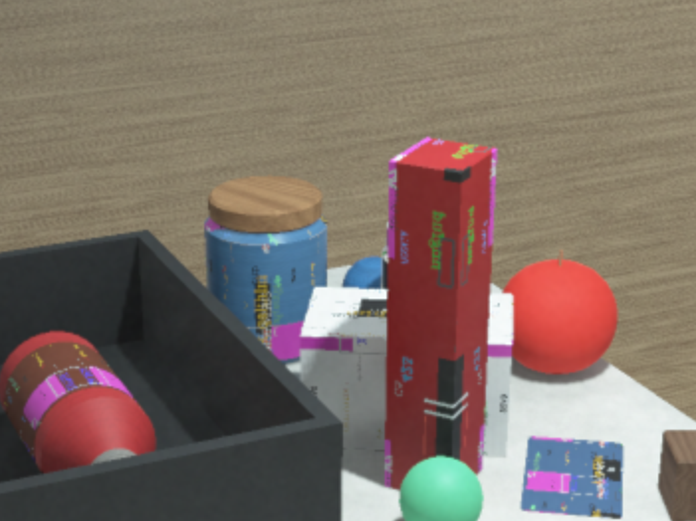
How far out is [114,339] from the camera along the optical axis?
104.9 centimetres

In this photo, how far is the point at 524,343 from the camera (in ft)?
3.251

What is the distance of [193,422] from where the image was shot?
0.947m

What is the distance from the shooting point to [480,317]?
0.856 meters

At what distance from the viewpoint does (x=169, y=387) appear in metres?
0.992

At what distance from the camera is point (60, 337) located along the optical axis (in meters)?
0.908

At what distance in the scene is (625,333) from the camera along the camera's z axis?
107.88 inches
